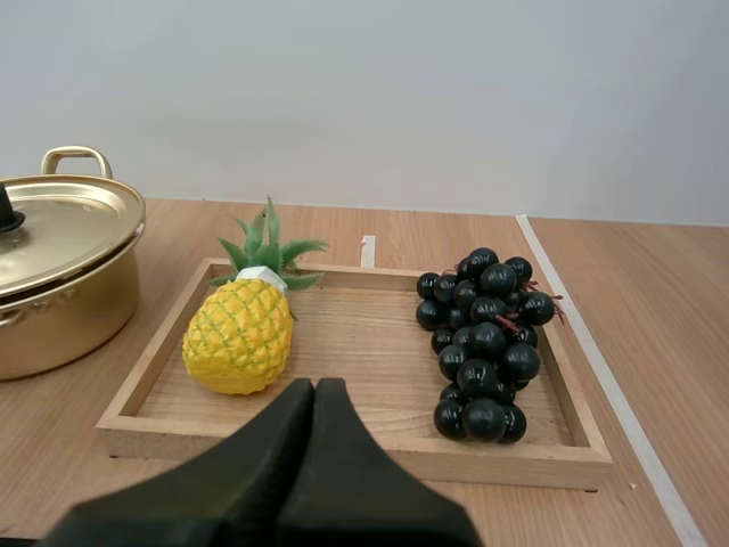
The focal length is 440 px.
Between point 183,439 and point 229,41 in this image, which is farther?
point 229,41

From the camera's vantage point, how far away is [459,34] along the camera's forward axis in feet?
1.262

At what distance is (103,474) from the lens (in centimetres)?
22.8

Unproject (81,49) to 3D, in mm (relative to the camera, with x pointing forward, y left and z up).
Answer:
(404, 264, 211)

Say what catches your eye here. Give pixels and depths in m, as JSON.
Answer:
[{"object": "yellow pineapple", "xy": [238, 336], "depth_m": 0.229}, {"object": "wooden tray", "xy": [365, 365], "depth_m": 0.287}]

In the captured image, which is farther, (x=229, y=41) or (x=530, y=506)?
(x=229, y=41)

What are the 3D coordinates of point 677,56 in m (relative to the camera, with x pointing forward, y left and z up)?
(0.388, -0.275, 0.197)

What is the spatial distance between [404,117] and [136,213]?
25.9 centimetres

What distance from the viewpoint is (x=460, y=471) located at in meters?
0.227

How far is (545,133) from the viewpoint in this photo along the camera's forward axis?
43.4 centimetres

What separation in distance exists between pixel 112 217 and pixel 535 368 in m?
0.294

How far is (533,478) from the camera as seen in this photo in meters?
0.227

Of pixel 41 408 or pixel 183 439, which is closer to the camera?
pixel 183 439

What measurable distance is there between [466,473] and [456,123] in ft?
1.072

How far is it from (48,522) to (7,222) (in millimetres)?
182

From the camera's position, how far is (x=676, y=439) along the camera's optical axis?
0.258 meters

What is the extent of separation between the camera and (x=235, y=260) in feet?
0.947

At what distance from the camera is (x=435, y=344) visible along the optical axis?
0.285 m
